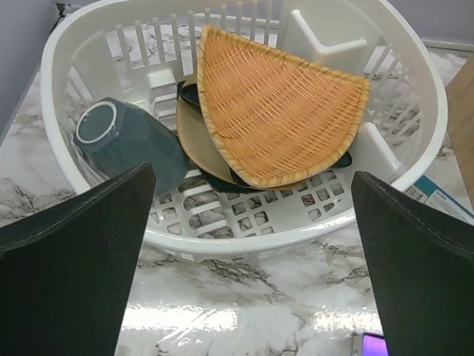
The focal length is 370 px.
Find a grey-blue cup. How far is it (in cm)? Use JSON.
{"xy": [118, 137], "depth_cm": 34.6}
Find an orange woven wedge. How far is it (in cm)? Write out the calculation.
Position in the image: (283, 114)
Endpoints: (199, 94), (349, 146)
Span in the image = √((349 − 199)² + (146 − 94)²) = 159 px
True span ≈ 18.3 cm
Depth = focal length × true span / span in the image = 370 × 18.3 / 159 = 42.6 cm
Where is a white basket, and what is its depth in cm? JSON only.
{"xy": [319, 13], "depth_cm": 52.1}
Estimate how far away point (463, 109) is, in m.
0.530
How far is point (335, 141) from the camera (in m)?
0.435
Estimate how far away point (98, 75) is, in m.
0.446
